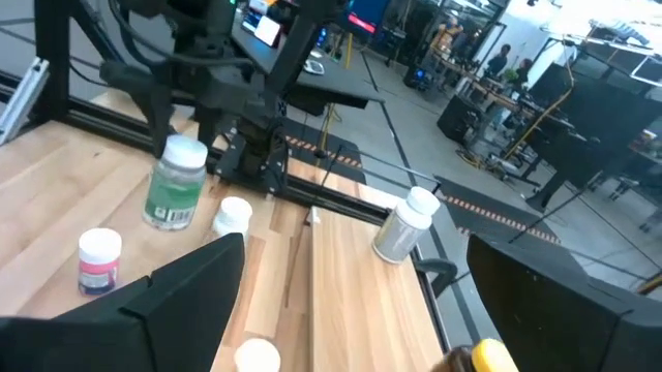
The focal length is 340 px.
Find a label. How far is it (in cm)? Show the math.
Position in the image: (173, 195)
Edge pixels: (147, 197), (194, 208)
Apparent span = sqrt((194 - 147)^2 + (208 - 197)^2) = 48 px
Actual span ≈ 5.7 cm
Depth = focal length * actual span / apparent span = 340 * 5.7 / 48 = 40.4 cm
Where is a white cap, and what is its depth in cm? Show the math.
Position in the image: (99, 241)
Edge pixels: (100, 228), (100, 264)
Apparent span = 264 - 228 = 36 px
Actual span ≈ 3.9 cm
Depth = focal length * actual span / apparent span = 340 * 3.9 / 36 = 36.8 cm
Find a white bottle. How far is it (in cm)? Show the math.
Position in the image: (408, 222)
Edge pixels: (381, 257), (431, 193)
Apparent span = sqrt((431 - 381)^2 + (257 - 193)^2) = 81 px
Actual span ≈ 14.1 cm
Depth = focal length * actual span / apparent span = 340 * 14.1 / 81 = 59.2 cm
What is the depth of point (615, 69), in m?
3.90
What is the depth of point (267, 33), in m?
1.08
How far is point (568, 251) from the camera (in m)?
3.22
